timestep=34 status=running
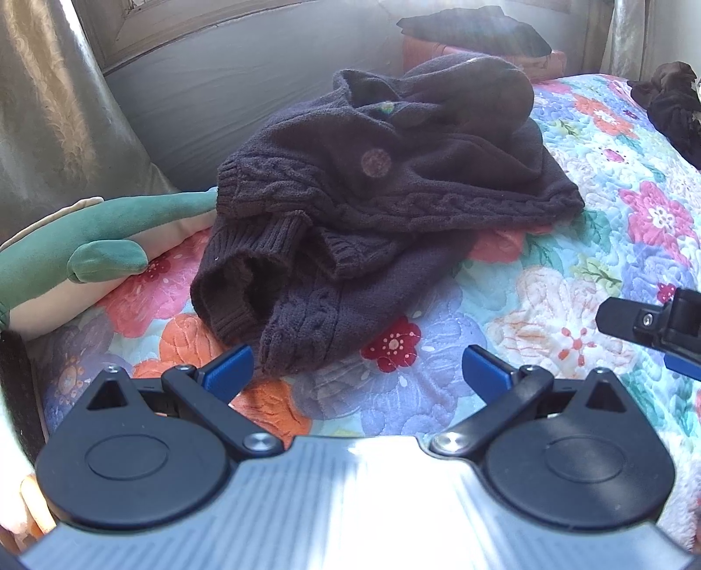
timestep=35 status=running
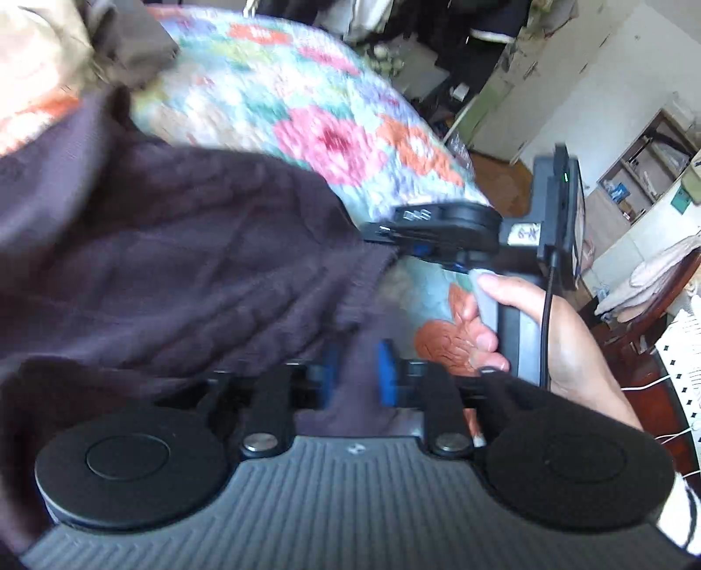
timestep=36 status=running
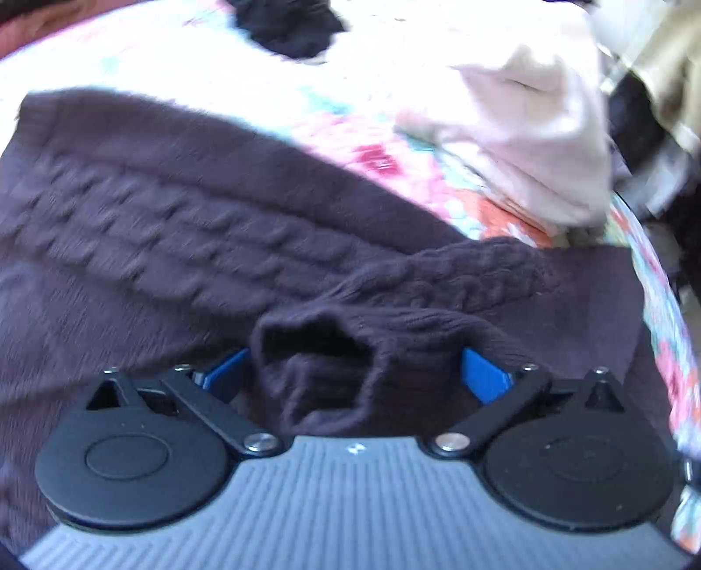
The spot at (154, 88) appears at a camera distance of 23.1 cm.
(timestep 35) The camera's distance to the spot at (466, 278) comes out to 36.9 cm.
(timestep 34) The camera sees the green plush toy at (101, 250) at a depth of 23.0 cm.
